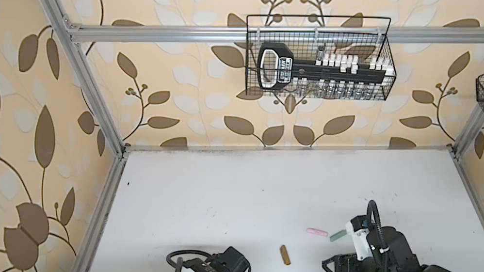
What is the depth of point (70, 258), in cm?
99.9
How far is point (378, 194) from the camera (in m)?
1.101
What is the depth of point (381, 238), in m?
0.622
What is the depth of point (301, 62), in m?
0.837
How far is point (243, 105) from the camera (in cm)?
112.2
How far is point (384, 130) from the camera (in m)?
1.201
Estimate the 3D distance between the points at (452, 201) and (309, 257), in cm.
48.6
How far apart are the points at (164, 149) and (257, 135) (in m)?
0.330
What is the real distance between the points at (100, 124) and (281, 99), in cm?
59.2
